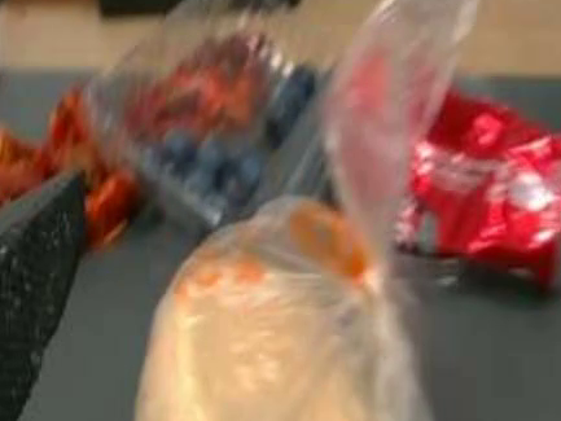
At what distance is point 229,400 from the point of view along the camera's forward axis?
0.550 ft

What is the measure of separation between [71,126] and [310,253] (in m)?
0.232

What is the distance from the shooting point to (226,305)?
182mm

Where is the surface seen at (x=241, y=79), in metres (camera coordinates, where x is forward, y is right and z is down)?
(0.418, -0.026, -0.066)

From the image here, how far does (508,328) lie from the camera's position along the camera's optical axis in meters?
0.259

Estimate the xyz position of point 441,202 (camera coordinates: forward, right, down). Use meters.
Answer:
(0.284, 0.073, -0.003)

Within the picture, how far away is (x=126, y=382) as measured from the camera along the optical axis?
25.5 cm

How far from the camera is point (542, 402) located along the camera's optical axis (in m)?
0.229

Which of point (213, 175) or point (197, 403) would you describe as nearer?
point (197, 403)

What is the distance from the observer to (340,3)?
64.1 centimetres

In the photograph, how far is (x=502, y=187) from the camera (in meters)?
0.271

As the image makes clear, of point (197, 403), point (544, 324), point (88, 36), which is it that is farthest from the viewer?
point (88, 36)

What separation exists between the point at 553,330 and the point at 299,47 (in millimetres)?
337

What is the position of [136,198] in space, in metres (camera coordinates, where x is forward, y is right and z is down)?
(0.347, -0.079, -0.005)

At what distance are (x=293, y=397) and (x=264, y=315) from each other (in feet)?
0.063

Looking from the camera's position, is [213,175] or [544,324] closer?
[544,324]

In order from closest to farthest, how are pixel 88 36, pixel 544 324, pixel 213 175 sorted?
pixel 544 324
pixel 213 175
pixel 88 36

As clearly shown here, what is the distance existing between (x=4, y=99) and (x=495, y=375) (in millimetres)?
435

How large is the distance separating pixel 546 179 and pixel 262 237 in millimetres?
138

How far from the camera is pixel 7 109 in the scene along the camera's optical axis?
19.70 inches

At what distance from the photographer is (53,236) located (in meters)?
0.109

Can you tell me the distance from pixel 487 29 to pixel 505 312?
0.309m
